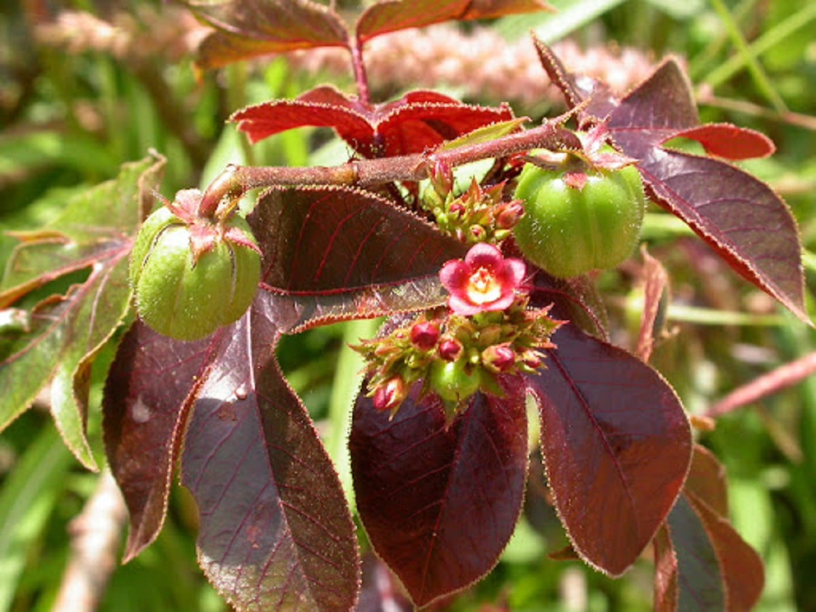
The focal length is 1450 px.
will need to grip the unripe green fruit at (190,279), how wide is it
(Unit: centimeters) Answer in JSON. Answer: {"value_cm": 1.2}
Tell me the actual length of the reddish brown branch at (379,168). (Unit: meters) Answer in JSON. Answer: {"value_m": 0.035}
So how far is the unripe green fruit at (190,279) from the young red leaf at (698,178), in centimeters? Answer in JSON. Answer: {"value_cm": 5.5}
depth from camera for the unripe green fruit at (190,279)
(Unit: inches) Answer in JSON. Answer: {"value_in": 5.2}
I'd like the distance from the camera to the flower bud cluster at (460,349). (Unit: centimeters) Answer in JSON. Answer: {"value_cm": 13.5}
